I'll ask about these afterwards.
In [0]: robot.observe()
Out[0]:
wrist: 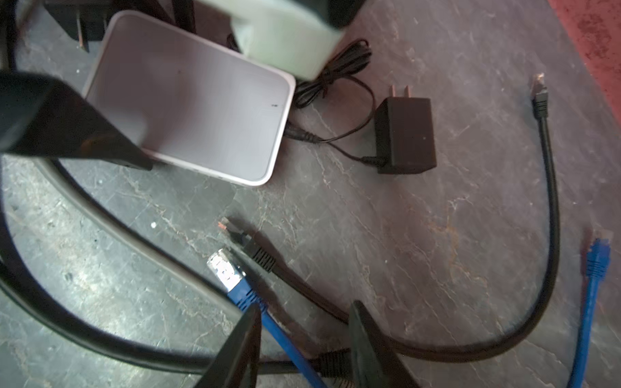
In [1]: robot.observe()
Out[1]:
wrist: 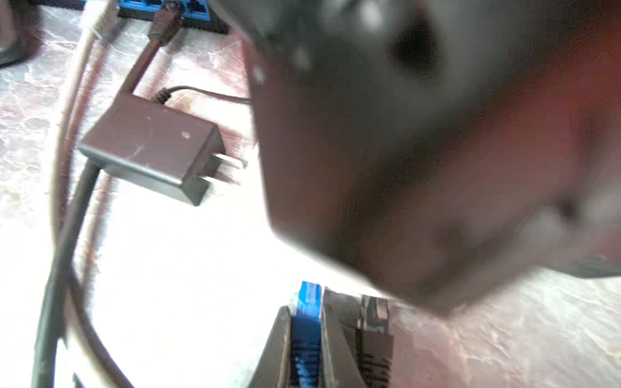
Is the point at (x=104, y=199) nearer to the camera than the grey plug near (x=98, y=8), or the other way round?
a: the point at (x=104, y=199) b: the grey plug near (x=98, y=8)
a
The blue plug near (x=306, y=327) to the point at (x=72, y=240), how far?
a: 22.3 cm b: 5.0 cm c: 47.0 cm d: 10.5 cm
d
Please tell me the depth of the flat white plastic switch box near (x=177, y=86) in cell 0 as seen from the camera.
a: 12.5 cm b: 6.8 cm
a
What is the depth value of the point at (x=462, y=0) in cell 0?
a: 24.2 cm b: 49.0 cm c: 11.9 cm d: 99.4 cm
a
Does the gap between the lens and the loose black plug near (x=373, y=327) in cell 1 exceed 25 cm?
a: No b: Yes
a
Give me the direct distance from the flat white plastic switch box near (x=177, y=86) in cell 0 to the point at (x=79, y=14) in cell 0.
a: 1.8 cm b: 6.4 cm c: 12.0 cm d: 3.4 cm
b
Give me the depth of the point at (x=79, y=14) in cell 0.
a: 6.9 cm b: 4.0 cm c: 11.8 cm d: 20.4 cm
c
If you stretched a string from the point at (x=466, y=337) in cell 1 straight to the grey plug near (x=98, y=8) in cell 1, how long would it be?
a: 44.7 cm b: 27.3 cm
b
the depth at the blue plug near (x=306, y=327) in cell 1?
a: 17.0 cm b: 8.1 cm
b
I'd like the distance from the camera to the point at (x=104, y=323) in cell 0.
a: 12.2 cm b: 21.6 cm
a
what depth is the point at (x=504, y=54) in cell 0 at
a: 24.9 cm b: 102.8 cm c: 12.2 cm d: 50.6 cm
a
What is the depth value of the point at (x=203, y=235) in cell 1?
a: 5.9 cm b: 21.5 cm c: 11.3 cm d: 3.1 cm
c
